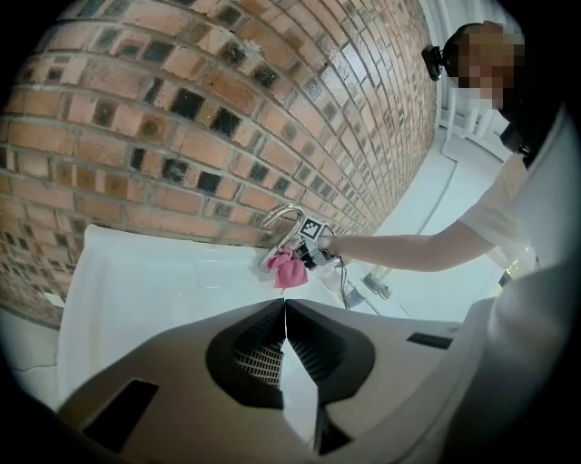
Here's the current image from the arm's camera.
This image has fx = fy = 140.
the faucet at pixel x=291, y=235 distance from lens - 411 mm
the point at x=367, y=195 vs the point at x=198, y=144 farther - the point at x=367, y=195
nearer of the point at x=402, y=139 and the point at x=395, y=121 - the point at x=395, y=121
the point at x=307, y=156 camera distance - 348 mm
